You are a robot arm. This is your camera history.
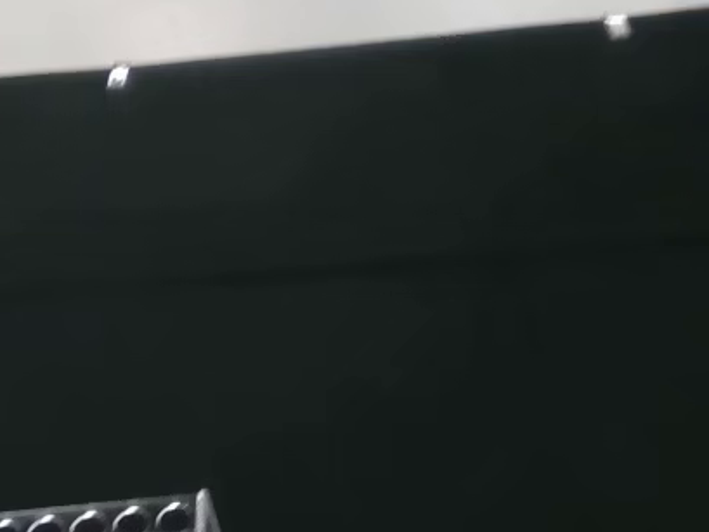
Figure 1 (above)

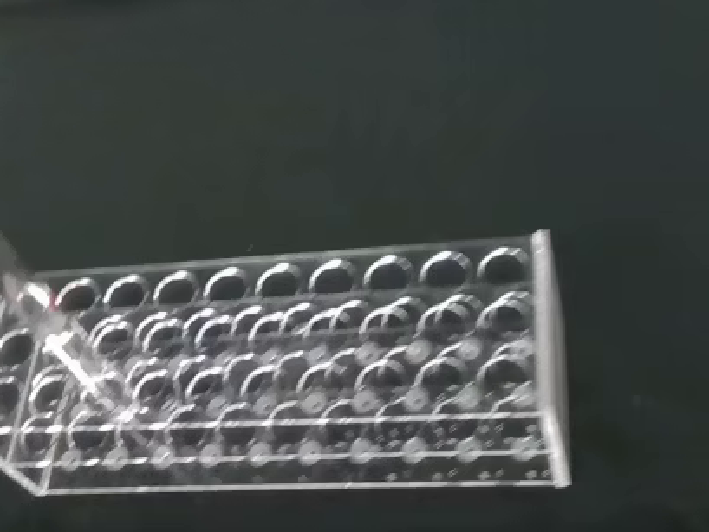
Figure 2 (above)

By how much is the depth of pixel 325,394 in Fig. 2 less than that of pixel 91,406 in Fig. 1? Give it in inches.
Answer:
11.1
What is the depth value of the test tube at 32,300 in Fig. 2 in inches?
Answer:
17.1
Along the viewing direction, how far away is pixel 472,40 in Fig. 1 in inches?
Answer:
41.6
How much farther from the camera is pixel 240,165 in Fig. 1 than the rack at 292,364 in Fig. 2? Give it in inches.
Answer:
18.7
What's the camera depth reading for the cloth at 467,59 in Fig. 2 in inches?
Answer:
23.1
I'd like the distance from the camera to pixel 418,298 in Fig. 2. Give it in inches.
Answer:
17.4
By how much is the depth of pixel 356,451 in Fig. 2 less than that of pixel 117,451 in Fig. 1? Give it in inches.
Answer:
9.6
